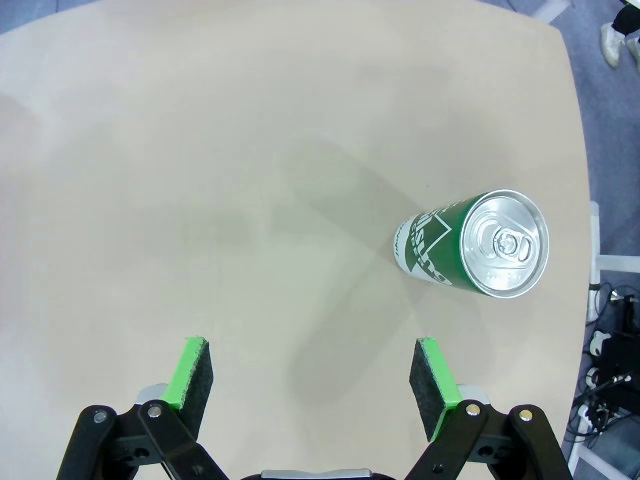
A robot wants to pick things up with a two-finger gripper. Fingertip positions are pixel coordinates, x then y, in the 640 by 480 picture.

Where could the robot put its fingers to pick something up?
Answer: [[479, 177], [479, 308]]

